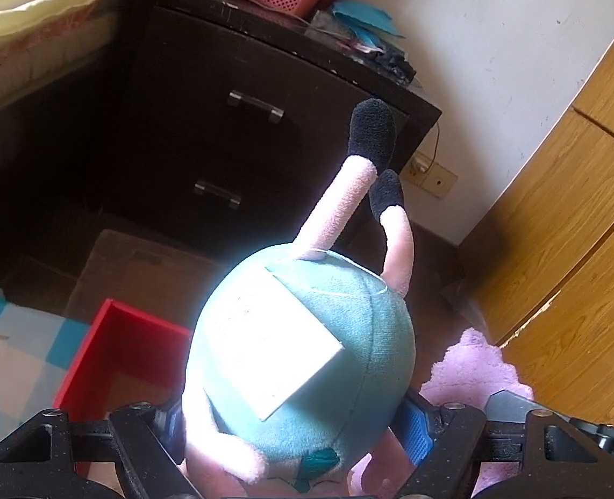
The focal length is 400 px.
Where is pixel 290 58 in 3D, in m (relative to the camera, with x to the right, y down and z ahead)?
(-0.024, -0.291, 0.563)

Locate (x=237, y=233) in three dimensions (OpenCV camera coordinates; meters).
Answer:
(-0.131, -0.032, 0.760)

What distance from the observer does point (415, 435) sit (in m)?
0.091

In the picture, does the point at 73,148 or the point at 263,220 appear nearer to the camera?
the point at 73,148

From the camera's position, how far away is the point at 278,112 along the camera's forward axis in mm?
597

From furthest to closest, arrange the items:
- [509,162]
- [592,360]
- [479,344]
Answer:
[509,162] > [592,360] > [479,344]

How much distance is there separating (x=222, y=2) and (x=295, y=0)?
0.647 ft

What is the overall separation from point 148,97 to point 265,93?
0.198m

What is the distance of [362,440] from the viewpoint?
0.092m

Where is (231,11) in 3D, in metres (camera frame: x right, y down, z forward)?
(-0.112, -0.368, 0.530)

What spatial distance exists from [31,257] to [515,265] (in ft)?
3.459

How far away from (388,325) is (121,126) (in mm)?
679

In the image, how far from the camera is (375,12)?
2.579 ft

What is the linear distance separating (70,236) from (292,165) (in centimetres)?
43.4

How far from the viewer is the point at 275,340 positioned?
3.21 inches

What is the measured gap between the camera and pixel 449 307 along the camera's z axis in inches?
44.33

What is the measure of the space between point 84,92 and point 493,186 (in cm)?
104.9

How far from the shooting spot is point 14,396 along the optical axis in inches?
8.67

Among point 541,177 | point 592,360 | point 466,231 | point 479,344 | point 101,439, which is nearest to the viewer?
point 101,439

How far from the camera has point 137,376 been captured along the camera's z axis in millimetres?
284

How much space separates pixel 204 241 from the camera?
2.539 feet

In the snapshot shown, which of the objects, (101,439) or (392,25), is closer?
(101,439)

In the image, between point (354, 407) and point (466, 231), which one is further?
point (466, 231)
